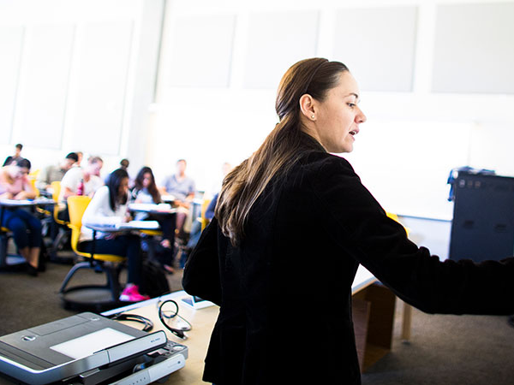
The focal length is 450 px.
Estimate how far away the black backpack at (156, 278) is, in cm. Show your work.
Endpoints: (150, 259), (150, 298)
Real size ≈ 33.0 cm
Apparent size = 298 - 259 = 39 px
Depth = focal length * real size / apparent size = 450 * 33.0 / 39 = 380.8 cm
